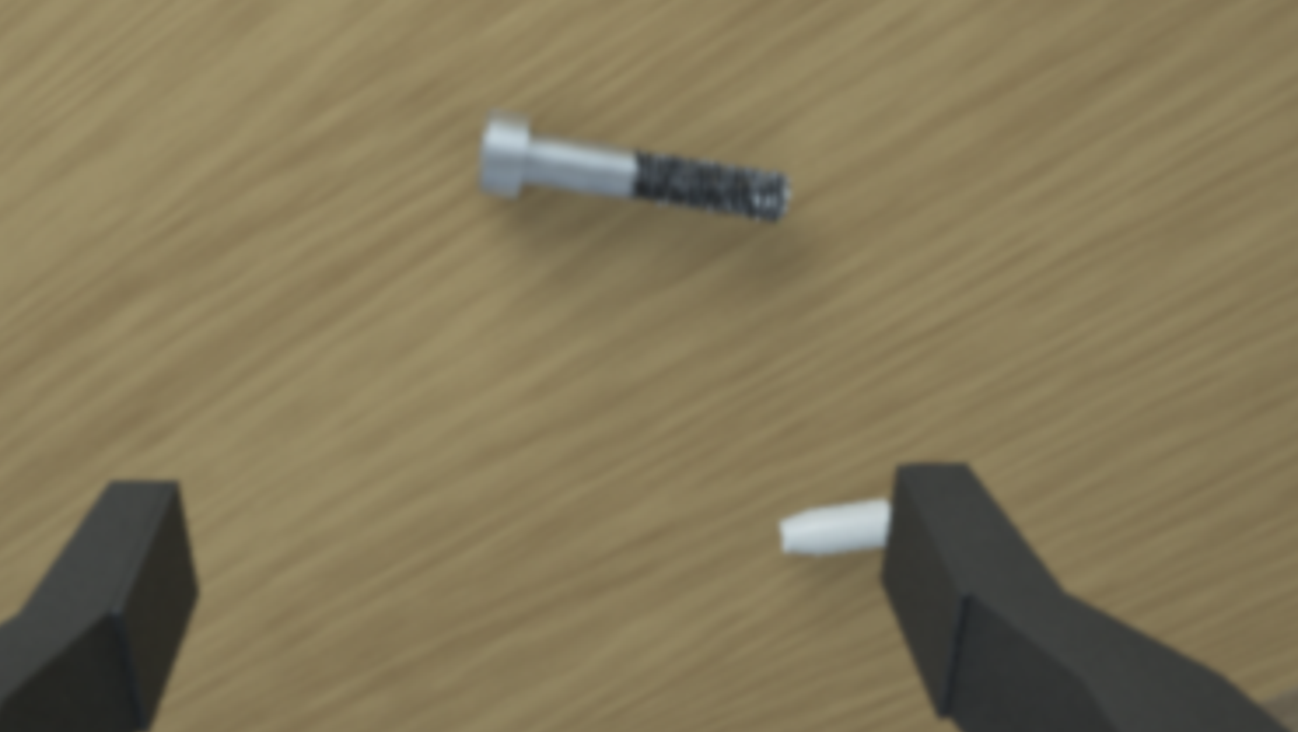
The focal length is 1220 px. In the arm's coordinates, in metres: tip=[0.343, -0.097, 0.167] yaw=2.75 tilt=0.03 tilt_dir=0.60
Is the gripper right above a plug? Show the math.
Plug: at (837, 527)
Going straight down, the gripper lands at: (537, 174)
Error right in the image ≈ 0.063 m
Error up in the image ≈ -0.078 m
Image right, in the arm's axes = (cos(yaw), sin(yaw)) = (cos(2.75), sin(2.75)) = (-0.924, 0.382)
Image up, in the arm's axes = (-sin(yaw), cos(yaw)) = (-0.382, -0.924)
Move = error right × image right + error up × image up = 0.063 × (-0.924, 0.382) + (-0.078) × (-0.382, -0.924) = (-0.028, 0.096) m
Target = tip + move = (0.343, -0.097) + (-0.028, 0.096) = (0.315, -0.001) m
Length of the move = √((-0.028)² + 0.096²) = 0.100 m
Lined up (within 0.02 m)? 0.100 ≥ 0.02, so no
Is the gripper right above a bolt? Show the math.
Bolt: at (621, 173)
Going straight down, the gripper lands at: (537, 174)
Error right in the image ≈ 0.016 m
Error up in the image ≈ 0.004 m
Image right, in the arm's axes = (cos(yaw), sin(yaw)) = (cos(2.75), sin(2.75)) = (-0.924, 0.382)
Image up, in the arm's axes = (-sin(yaw), cos(yaw)) = (-0.382, -0.924)
Move = error right × image right + error up × image up = 0.016 × (-0.924, 0.382) + 0.004 × (-0.382, -0.924) = (-0.016, 0.002) m
Target = tip + move = (0.343, -0.097) + (-0.016, 0.002) = (0.327, -0.095) m
Length of the move = √((-0.016)² + 0.002²) = 0.016 m
Lined up (within 0.02 m)? 0.016 < 0.02, so yes
